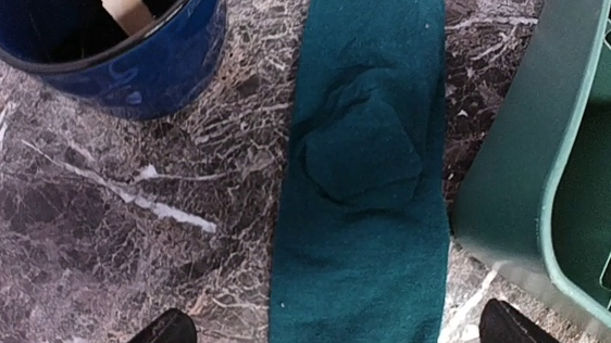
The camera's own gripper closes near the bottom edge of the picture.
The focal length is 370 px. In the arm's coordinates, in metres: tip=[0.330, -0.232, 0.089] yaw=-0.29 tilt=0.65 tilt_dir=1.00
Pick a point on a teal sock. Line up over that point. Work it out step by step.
Teal sock: pixel (359, 269)
Going straight down, the gripper lands at: (303, 279)
Gap right in the picture: about 0.025 m
Gap up in the picture: about 0.004 m
Picture right, in the arm's axes = (cos(yaw), sin(yaw)) = (cos(-0.29), sin(-0.29)) = (0.958, -0.286)
Picture up, in the arm's axes = (-sin(yaw), cos(yaw)) = (0.286, 0.958)
Move = gap right * picture right + gap up * picture up = 0.025 * (0.958, -0.286) + 0.004 * (0.286, 0.958) = (0.025, -0.003) m
Target = tip + move = (0.330, -0.232) + (0.025, -0.003) = (0.355, -0.235) m
Distance to move = sqrt(0.025^2 + (-0.003)^2) = 0.025 m
Lined up before moving (within 0.02 m)? 0.025 >= 0.02, so no
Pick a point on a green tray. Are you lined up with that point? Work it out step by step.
Green tray: pixel (572, 204)
Going straight down, the gripper lands at: (303, 279)
Gap right in the picture: about 0.137 m
Gap up in the picture: about 0.027 m
Picture right, in the arm's axes = (cos(yaw), sin(yaw)) = (cos(-0.29), sin(-0.29)) = (0.958, -0.286)
Picture up, in the arm's axes = (-sin(yaw), cos(yaw)) = (0.286, 0.958)
Move = gap right * picture right + gap up * picture up = 0.137 * (0.958, -0.286) + 0.027 * (0.286, 0.958) = (0.139, -0.013) m
Target = tip + move = (0.330, -0.232) + (0.139, -0.013) = (0.469, -0.245) m
Distance to move = sqrt(0.139^2 + (-0.013)^2) = 0.140 m
Lined up (within 0.02 m)? 0.140 >= 0.02, so no
